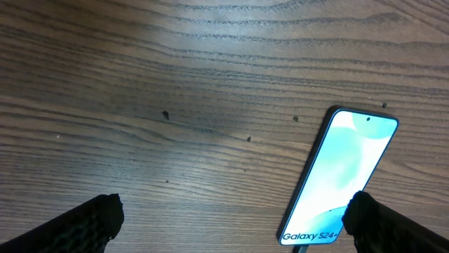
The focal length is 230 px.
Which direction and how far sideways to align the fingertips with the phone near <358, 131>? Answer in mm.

Best guess: 118 mm to the right.

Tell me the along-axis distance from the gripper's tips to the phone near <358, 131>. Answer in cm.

Estimated 10.8 cm.

